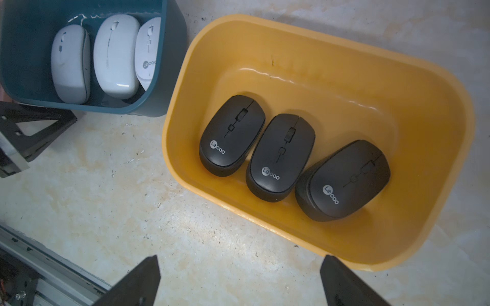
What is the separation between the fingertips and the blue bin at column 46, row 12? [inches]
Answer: approximately 15.7 in
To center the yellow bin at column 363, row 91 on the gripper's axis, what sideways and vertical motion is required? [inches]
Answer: right 4.9 in, up 2.6 in
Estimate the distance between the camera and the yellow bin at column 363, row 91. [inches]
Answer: approximately 7.0 in
